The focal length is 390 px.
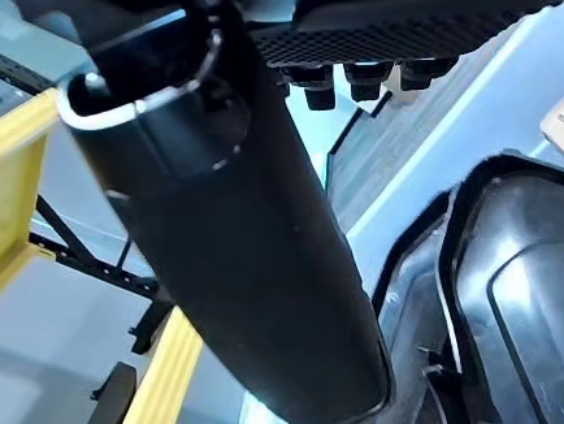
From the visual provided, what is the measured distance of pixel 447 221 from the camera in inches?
11.39

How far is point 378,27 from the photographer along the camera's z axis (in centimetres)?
6.1

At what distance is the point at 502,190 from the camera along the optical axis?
0.894ft

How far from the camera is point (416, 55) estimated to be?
0.230 feet

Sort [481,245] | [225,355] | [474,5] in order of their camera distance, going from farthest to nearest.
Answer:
[481,245] > [225,355] > [474,5]

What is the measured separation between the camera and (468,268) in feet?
0.91

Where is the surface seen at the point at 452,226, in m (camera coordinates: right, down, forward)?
(0.133, 0.011, 0.289)

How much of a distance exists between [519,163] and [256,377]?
0.859 ft

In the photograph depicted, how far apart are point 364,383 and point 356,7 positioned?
7.5 cm

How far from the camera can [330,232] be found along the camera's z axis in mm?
70

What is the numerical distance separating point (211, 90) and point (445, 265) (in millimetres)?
276

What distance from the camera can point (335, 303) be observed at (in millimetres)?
72

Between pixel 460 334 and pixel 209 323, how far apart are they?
246 mm

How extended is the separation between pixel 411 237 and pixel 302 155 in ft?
1.07

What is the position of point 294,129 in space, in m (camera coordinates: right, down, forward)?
(0.002, -0.014, 0.065)

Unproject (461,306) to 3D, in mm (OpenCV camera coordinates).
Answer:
(132, 69, 273)

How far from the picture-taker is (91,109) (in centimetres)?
5.6

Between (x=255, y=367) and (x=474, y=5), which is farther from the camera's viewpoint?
(x=255, y=367)

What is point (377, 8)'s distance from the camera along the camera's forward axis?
0.182ft

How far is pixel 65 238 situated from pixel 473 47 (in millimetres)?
1119

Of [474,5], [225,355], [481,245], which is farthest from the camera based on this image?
[481,245]

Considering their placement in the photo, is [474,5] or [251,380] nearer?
[474,5]

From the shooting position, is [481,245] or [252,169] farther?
[481,245]
